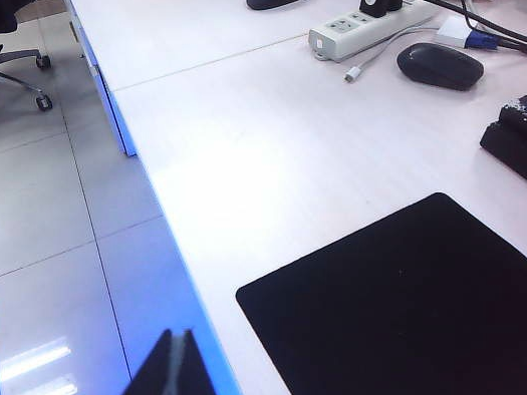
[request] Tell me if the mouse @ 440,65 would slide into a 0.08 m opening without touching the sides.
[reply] Yes
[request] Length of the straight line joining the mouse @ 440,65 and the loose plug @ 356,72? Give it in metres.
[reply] 0.095 m
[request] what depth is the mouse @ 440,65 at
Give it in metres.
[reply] 0.544 m
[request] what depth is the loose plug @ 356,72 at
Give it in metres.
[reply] 0.585 m
